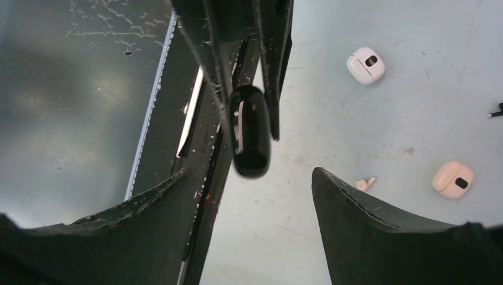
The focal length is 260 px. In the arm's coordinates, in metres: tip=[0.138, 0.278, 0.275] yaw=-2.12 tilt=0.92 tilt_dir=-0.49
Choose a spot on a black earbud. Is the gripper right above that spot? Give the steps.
Black earbud: at (250, 121)
Going straight down, the gripper lands at: (252, 173)
Gap right in the picture ≈ 0.001 m
Gap up in the picture ≈ 0.029 m
Picture right, in the arm's axes = (cos(yaw), sin(yaw)) = (cos(-2.12), sin(-2.12)) = (-0.522, -0.853)
Picture up, in the arm's axes = (-sin(yaw), cos(yaw)) = (0.853, -0.522)
Move = gap right × picture right + gap up × picture up = 0.001 × (-0.522, -0.853) + 0.029 × (0.853, -0.522) = (0.024, -0.016) m
New position = tip + move = (0.138, 0.278) + (0.024, -0.016) = (0.162, 0.262) m
Length of the move = √(0.024² + (-0.016)²) = 0.029 m
Lined up (within 0.02 m)? 0.029 ≥ 0.02, so no
